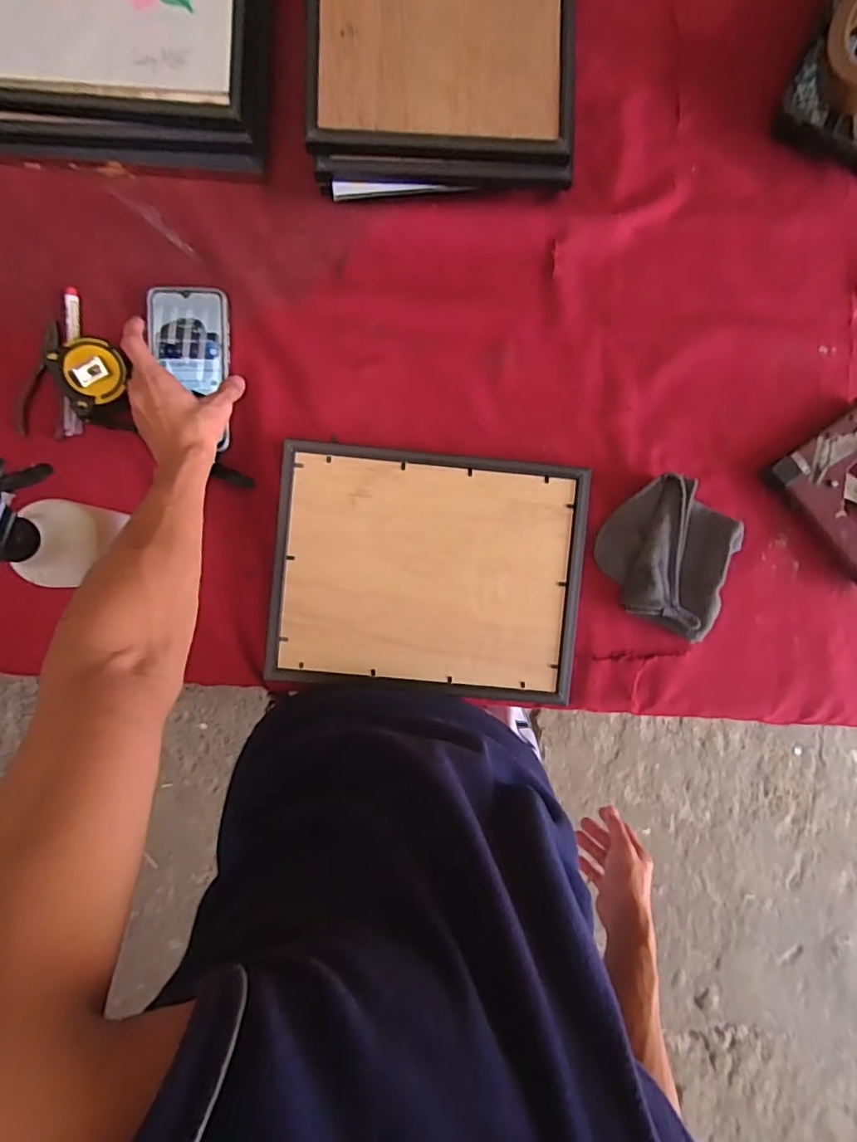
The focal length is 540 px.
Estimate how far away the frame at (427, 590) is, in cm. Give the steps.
Edges: (274, 559), (581, 588)
True span ≈ 31.0 cm
Span in pixels = √((581 − 274)² + (588 − 559)²) = 308 px
Depth = focal length × true span ÷ span in pixels = 540 × 31.0 ÷ 308 = 54.4 cm
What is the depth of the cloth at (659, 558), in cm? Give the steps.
Edges: (694, 480), (631, 614)
True span ≈ 15.0 cm
Span in pixels = √((694 − 631)² + (614 − 480)²) = 148 px
Depth = focal length × true span ÷ span in pixels = 540 × 15.0 ÷ 148 = 54.7 cm
